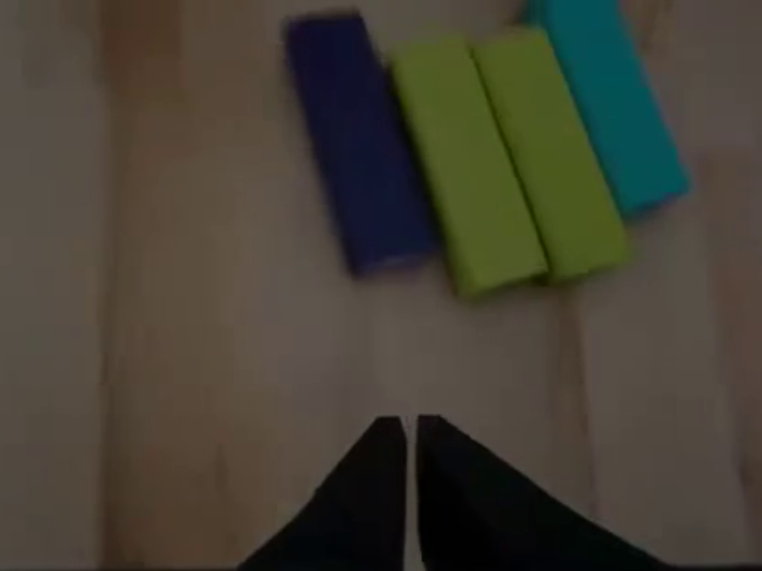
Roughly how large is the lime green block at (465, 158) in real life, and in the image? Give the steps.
Real size ≈ 7.6 cm
Edge pixels: (430, 41), (504, 285)
Size in pixels = √((504 − 430)² + (285 − 41)²) = 255 px
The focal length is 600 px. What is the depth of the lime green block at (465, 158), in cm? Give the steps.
Depth = focal length × real size / size in pixels = 600 × 7.6 / 255 = 17.9 cm
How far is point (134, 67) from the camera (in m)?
0.181
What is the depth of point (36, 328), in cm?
16.6
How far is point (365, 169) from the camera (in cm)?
16.9
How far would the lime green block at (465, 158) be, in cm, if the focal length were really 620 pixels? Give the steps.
Depth = focal length × real size / size in pixels = 620 × 7.6 / 255 = 18.5 cm
